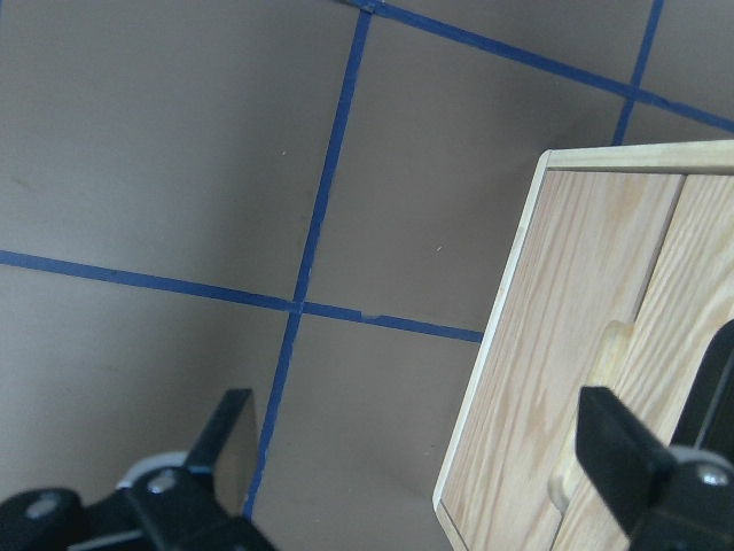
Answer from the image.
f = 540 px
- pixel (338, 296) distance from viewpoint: 44.4 cm
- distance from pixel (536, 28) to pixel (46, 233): 41.0 cm
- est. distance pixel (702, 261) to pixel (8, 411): 48.4 cm
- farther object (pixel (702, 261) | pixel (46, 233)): pixel (46, 233)
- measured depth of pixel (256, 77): 39.7 cm
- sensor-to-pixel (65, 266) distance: 39.4 cm
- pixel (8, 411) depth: 40.5 cm
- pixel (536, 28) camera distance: 43.7 cm
